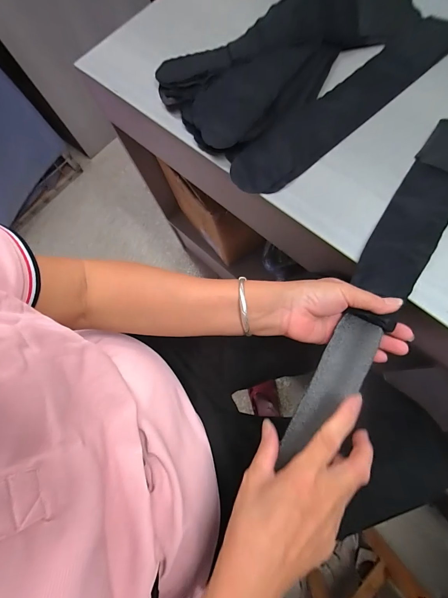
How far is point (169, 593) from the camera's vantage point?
28.6 cm

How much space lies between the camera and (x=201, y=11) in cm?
54.4

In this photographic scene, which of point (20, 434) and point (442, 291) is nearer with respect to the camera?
point (20, 434)

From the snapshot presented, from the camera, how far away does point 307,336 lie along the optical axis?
321mm

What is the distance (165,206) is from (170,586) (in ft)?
3.024

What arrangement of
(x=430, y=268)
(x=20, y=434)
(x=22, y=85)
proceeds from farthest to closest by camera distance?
(x=22, y=85) → (x=430, y=268) → (x=20, y=434)

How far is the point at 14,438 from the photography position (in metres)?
0.188

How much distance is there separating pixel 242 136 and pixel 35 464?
1.410ft

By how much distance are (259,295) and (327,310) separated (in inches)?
2.79

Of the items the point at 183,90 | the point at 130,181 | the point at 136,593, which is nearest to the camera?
the point at 136,593

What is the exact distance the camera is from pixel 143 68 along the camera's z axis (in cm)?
51.0

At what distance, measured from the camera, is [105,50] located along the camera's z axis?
540 mm

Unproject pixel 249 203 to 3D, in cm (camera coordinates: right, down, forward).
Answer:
(4.0, -14.6, 45.1)

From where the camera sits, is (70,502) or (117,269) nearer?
(70,502)

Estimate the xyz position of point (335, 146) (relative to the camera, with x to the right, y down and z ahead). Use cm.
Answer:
(16.1, -22.0, 42.3)

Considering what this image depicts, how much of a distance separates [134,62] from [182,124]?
17.4 centimetres

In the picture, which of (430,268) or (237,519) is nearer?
(237,519)

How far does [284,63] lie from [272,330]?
0.410 metres

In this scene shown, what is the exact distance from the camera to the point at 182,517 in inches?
11.02

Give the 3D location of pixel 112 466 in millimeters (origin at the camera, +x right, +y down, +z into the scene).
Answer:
(-91, 137, 254)

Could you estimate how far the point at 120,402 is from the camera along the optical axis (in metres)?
0.277

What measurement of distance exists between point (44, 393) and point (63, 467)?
0.050 meters

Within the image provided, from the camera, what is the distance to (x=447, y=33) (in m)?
0.438
